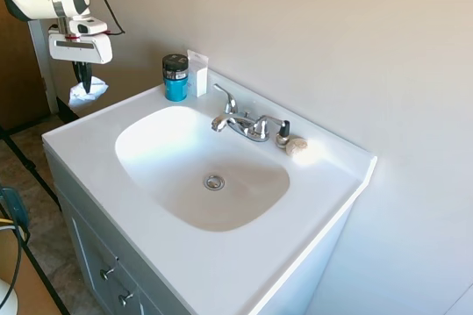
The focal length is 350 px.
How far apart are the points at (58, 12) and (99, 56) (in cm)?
15.2
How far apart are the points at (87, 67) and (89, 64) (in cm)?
0.9
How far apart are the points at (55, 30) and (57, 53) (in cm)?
6.3
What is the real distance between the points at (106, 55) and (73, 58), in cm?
11.1
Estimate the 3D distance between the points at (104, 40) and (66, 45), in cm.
12.7
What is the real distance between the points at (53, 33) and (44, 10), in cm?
17.4
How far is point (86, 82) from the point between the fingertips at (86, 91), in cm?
3.7
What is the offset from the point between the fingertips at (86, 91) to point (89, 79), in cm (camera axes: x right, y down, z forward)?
1.5, -3.4, -1.6
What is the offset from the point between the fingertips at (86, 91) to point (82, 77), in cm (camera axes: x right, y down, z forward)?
-0.3, -3.8, -2.8
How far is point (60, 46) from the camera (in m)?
0.959
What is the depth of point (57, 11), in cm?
79.4
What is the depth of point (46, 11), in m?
0.790
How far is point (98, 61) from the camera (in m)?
0.915
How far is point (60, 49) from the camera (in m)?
0.962
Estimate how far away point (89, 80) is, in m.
0.984
